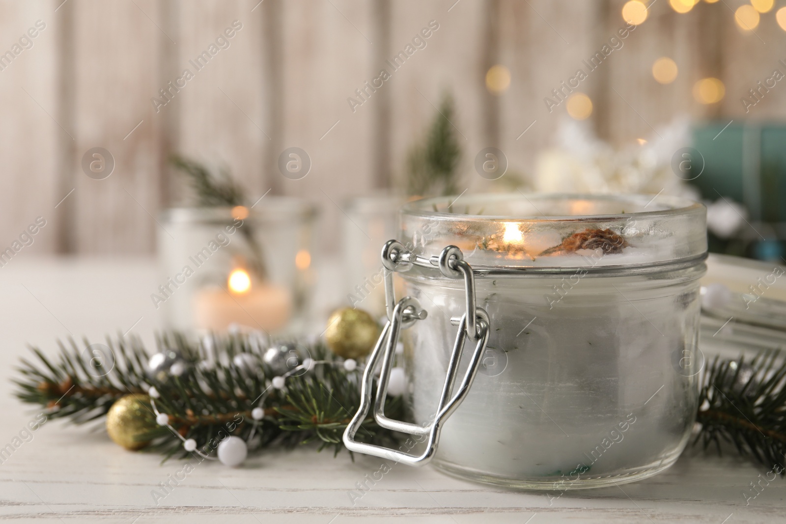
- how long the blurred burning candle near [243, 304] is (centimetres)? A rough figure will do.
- 4 centimetres
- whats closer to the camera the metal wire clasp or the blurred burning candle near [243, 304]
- the metal wire clasp
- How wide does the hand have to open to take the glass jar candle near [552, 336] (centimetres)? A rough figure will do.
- 9 centimetres
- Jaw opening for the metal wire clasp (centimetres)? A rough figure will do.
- 3 centimetres
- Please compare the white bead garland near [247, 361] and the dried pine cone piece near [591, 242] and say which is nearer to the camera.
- the dried pine cone piece
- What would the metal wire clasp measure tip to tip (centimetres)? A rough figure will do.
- 6 centimetres
